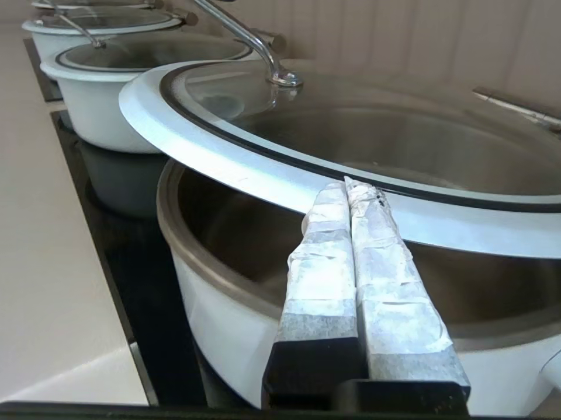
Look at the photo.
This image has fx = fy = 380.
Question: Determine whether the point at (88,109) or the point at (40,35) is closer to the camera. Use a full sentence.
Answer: Between the point at (88,109) and the point at (40,35), the one that comes first in depth is the point at (88,109).

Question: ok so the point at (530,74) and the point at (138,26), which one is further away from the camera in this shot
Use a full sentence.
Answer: Of the point at (530,74) and the point at (138,26), the more remote from the camera is the point at (138,26).

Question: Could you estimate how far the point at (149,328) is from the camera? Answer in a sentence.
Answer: The camera's distance to the point at (149,328) comes out to 0.303 m.

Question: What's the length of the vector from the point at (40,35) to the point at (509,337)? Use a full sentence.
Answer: The vector from the point at (40,35) to the point at (509,337) has a length of 0.982 m.

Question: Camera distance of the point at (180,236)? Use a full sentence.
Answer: The image puts the point at (180,236) at a depth of 0.214 m.

